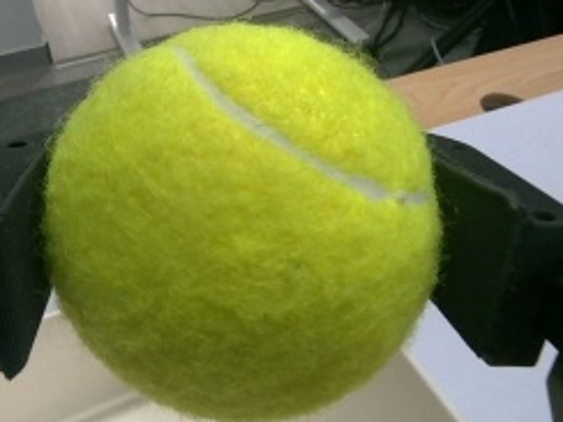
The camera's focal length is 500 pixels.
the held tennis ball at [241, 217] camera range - 68 mm
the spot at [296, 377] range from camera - 76 mm
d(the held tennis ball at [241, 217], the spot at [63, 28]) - 2008 mm
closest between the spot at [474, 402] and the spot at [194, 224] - the spot at [194, 224]
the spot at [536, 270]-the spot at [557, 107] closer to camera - the spot at [536, 270]
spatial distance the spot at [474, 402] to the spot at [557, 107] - 333 mm
